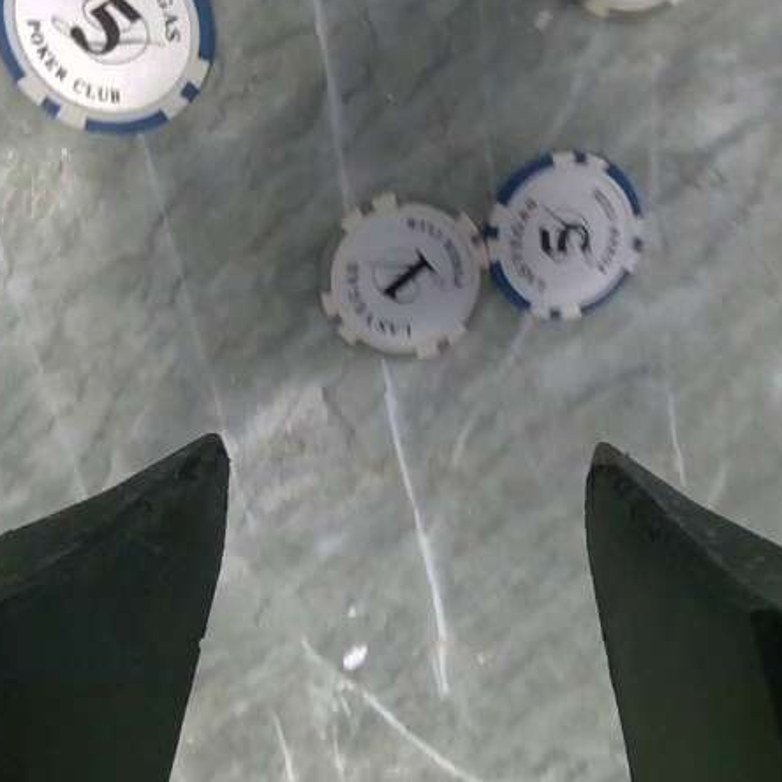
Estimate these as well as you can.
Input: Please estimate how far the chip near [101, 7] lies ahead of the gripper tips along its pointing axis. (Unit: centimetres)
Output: 6 cm
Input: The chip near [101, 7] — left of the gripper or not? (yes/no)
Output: yes
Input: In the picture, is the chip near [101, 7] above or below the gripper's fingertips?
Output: above
